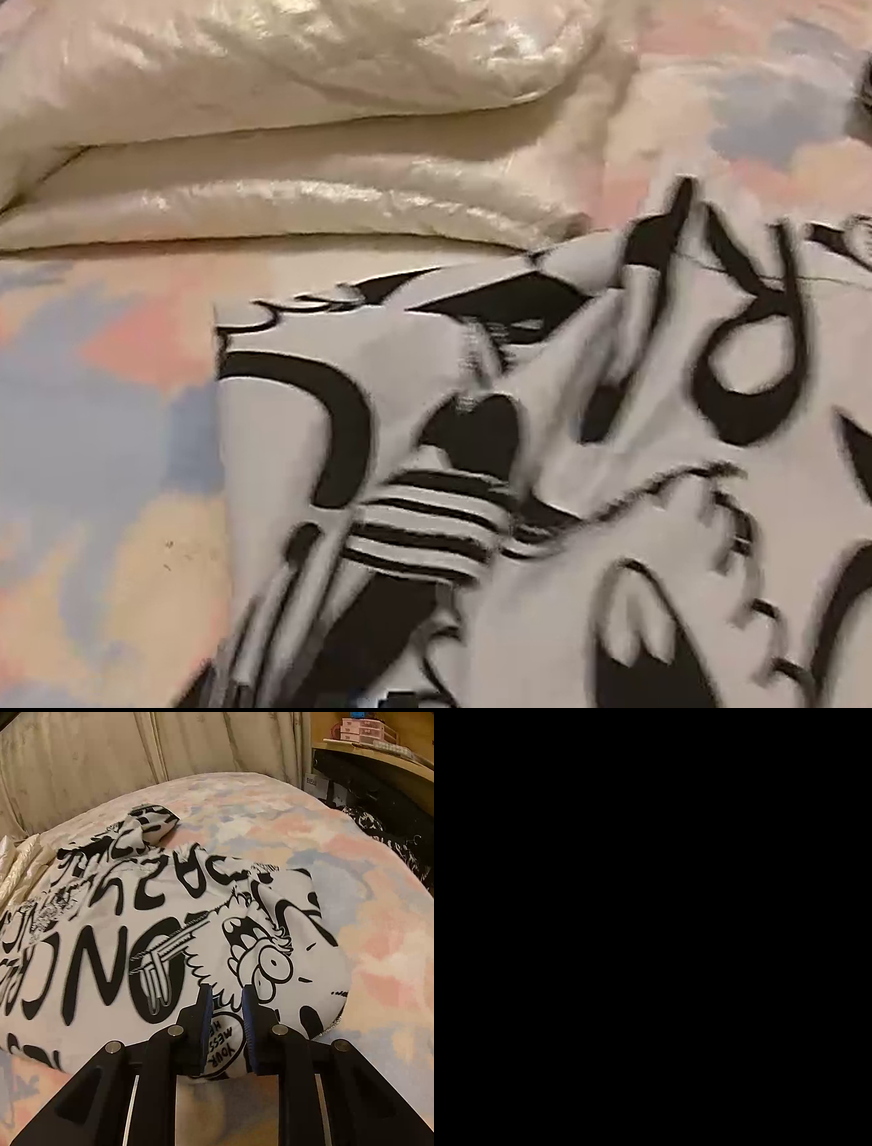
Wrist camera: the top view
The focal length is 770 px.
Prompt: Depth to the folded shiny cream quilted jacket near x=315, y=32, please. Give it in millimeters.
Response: approx. 281mm

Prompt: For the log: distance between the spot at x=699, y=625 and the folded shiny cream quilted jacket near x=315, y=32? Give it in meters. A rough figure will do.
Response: approx. 0.24m

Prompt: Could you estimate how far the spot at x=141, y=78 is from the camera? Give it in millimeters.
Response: approx. 292mm

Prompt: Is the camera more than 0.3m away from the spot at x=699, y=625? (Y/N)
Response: N

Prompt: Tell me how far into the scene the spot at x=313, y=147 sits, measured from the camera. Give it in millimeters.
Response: approx. 312mm

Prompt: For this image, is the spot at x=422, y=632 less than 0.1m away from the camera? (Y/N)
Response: N

